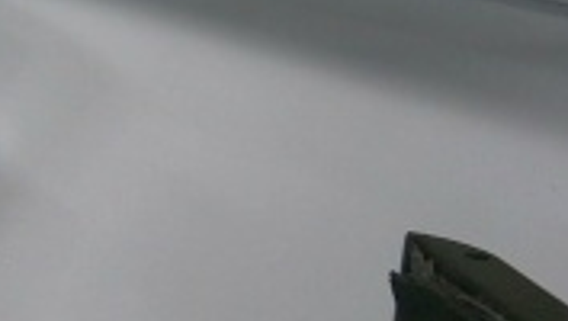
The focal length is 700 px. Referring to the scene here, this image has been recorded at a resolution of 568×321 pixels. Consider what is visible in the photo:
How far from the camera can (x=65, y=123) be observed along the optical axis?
0.771 ft

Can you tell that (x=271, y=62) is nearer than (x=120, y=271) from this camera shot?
No

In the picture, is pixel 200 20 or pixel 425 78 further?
pixel 200 20

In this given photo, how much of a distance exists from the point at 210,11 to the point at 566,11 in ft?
0.355

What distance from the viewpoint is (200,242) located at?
20.3 centimetres

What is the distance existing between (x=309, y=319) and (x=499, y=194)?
0.059m

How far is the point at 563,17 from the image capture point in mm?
225

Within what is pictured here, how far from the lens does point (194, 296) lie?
19.4 cm

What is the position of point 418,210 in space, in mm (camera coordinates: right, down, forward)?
(35, 14, 200)

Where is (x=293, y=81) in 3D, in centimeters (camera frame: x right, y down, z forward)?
(0.2, -2.4, 22.9)

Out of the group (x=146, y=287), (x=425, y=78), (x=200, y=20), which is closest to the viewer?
(x=146, y=287)

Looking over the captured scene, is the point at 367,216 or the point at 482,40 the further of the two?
the point at 482,40

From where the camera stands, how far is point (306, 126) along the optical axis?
0.219m

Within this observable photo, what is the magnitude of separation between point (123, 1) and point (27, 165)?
0.243 feet

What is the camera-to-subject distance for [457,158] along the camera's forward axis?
8.12 inches

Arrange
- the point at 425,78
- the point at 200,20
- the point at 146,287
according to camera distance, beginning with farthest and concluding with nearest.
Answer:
the point at 200,20, the point at 425,78, the point at 146,287

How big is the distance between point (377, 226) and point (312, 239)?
0.057 feet

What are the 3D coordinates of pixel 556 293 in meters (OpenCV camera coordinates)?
(0.064, 0.033, 0.182)

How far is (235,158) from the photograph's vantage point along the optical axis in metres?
0.217

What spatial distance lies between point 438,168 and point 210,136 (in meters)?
0.068

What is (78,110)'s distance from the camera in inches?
9.36

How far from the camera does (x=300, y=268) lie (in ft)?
0.639

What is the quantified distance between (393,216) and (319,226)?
0.77 inches
